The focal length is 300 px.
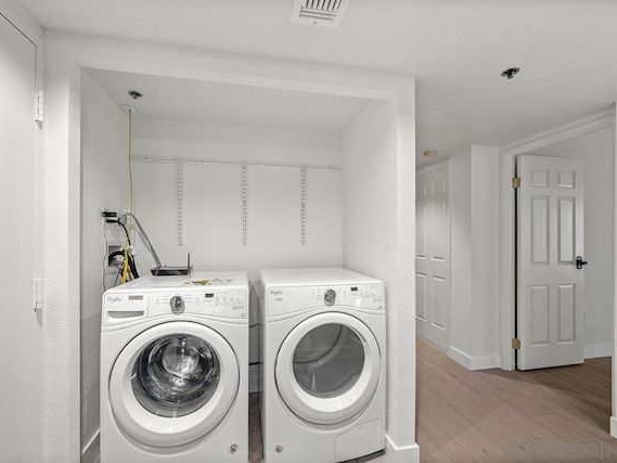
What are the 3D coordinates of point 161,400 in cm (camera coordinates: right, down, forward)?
(-76, 86, 152)

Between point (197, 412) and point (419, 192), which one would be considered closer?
point (197, 412)

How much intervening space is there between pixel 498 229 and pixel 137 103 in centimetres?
325

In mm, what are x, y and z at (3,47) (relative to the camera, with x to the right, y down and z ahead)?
(-1163, -703, 1115)

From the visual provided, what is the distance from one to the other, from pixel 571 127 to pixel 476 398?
2194 mm

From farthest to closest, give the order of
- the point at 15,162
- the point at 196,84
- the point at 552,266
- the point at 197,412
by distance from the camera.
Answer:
the point at 552,266, the point at 196,84, the point at 197,412, the point at 15,162

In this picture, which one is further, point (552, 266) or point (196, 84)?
point (552, 266)

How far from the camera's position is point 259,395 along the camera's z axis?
2.06 m

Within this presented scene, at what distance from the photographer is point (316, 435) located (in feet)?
5.22

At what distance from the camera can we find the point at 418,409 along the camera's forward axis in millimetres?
2244

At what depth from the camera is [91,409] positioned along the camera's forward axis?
1.59m

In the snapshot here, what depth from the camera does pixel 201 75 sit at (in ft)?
4.92

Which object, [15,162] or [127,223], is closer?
[15,162]

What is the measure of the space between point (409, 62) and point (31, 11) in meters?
1.69

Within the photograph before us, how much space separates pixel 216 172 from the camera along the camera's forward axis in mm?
2390

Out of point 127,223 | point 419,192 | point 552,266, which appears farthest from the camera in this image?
point 419,192

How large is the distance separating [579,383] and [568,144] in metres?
2.21

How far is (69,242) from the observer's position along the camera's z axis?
1.36m

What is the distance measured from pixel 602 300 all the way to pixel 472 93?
2875mm

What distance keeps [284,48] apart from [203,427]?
6.14 feet

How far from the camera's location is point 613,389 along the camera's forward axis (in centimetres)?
201

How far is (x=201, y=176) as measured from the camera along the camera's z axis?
7.76 ft

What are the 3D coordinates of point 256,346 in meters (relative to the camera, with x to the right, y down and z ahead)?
(-0.43, 0.94, 2.46)
